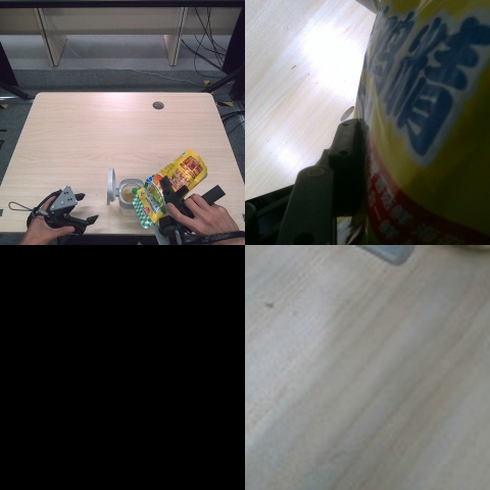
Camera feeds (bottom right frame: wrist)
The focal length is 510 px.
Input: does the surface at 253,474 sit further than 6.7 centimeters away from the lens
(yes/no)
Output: yes
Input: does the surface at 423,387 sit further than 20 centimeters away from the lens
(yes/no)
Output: no
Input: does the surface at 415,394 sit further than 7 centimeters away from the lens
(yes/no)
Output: yes
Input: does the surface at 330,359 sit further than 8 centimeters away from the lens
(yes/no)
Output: yes
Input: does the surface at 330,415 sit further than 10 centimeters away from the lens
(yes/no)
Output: yes
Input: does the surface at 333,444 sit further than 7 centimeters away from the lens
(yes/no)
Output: yes
